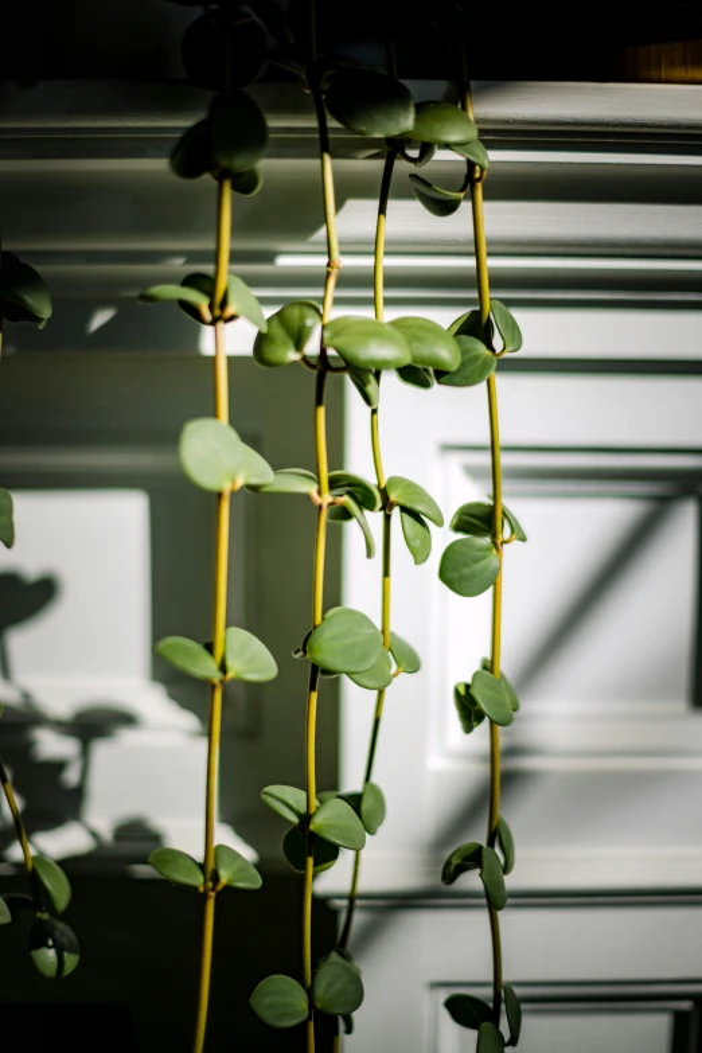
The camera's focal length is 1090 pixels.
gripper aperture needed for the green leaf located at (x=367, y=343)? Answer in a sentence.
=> The width across the green leaf located at (x=367, y=343) works out to 1.6 cm.
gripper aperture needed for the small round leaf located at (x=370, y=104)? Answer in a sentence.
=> The width across the small round leaf located at (x=370, y=104) works out to 2.1 cm.
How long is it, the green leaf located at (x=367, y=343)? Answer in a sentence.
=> The actual length of the green leaf located at (x=367, y=343) is close to 2.9 cm.
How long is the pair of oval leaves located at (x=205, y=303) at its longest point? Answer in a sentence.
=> The overall length of the pair of oval leaves located at (x=205, y=303) works out to 3.8 cm.
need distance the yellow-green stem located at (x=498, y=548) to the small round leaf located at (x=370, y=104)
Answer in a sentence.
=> The distance from the yellow-green stem located at (x=498, y=548) to the small round leaf located at (x=370, y=104) is 15.9 cm.
